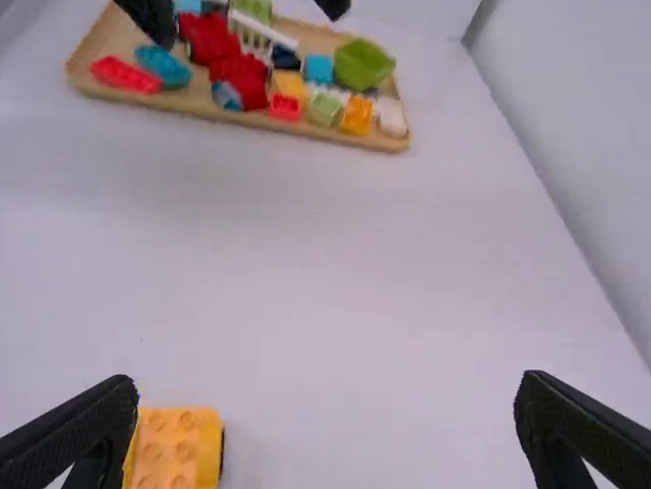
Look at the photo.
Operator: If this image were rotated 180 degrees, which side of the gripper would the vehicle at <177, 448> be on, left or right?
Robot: Right
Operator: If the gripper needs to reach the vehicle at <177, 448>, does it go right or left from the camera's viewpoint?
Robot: Left
